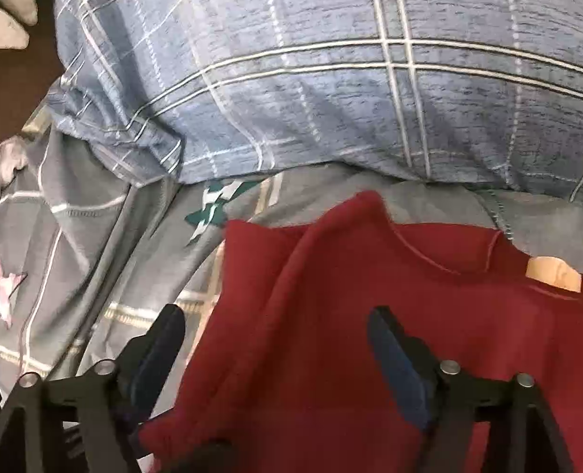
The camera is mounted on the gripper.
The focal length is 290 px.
How far is the blue plaid pillow at (363,47) from where the picture was taken? Tell me briefly.
Answer:
144 millimeters from the camera.
For this photo, is point (85,262) or point (193,26) closer to the camera? Tell me briefly.
Answer:
Point (193,26), I think.
Which of point (234,83) and point (476,268) is at the front, depth-wise? Tell me briefly.
Answer:
Looks like point (476,268).
What distance separates point (229,9) from the camera? Tell me briefly.
Answer:
It's roughly 158 millimeters from the lens.
Let me know the depth of point (410,166). Tell me briefly.
Answer:
Its depth is about 200 millimeters.
I'd like the distance from the camera to point (320,94). Tell me briefly.
Answer:
179 millimeters, roughly.
how far the blue plaid pillow at (363,47) from point (234,83)
Tell me briefly.
Answer:
approx 101 millimeters
How far is point (476,268) located from point (410,166)? Tell me briefly.
Answer:
About 92 millimeters apart.
